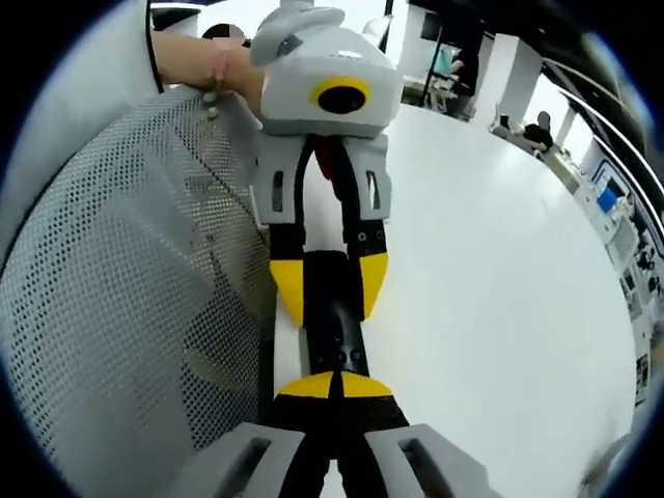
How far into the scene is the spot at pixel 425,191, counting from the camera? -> approx. 0.258 metres
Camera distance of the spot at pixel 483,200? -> approx. 0.269 metres
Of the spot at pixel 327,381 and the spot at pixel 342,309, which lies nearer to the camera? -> the spot at pixel 327,381
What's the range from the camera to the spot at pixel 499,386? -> approx. 0.128 metres
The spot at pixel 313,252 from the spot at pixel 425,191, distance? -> approx. 0.185 metres
